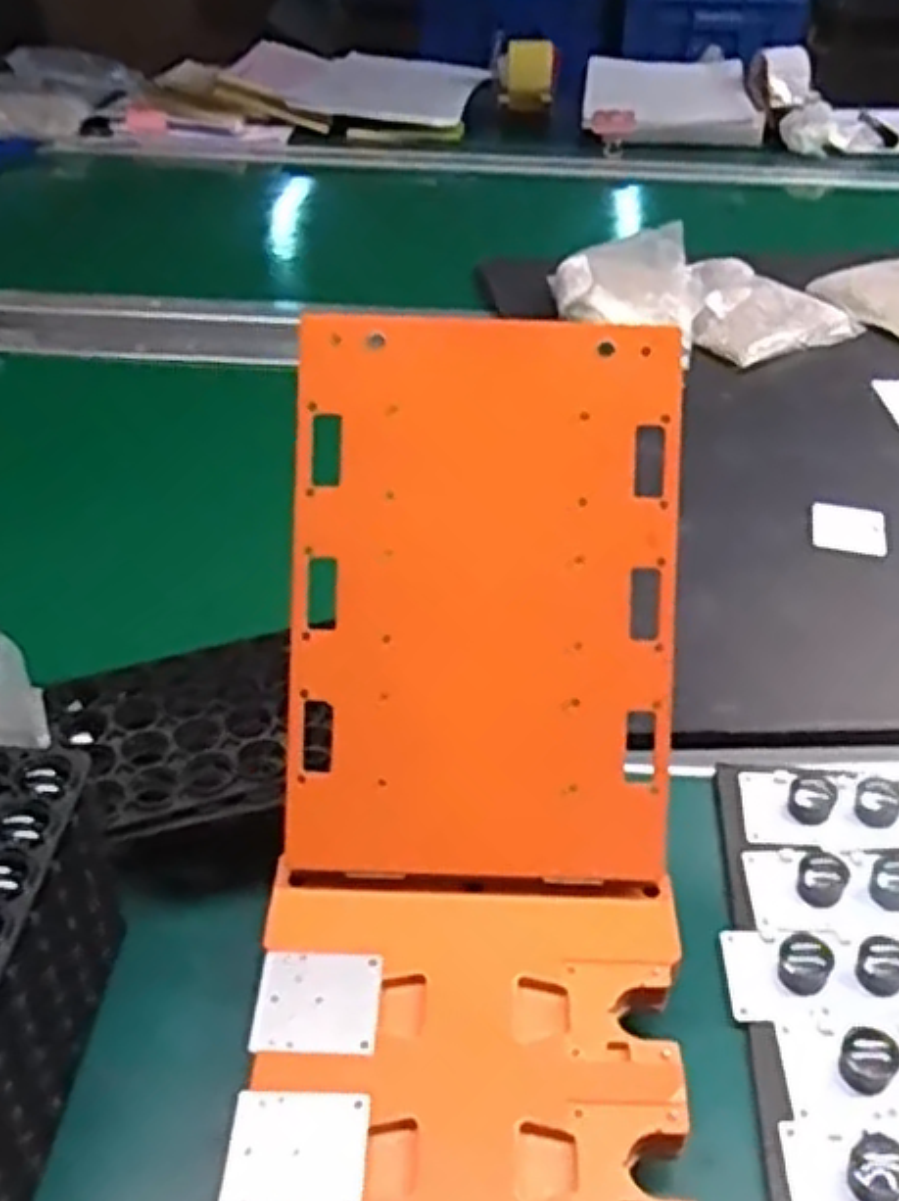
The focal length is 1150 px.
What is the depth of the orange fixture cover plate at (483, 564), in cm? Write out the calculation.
Edges: (483, 318), (483, 882)
True span ≈ 23.8 cm
Span in pixels = 882 − 318 = 564 px
Depth = focal length × true span / span in pixels = 1150 × 23.8 / 564 = 48.5 cm
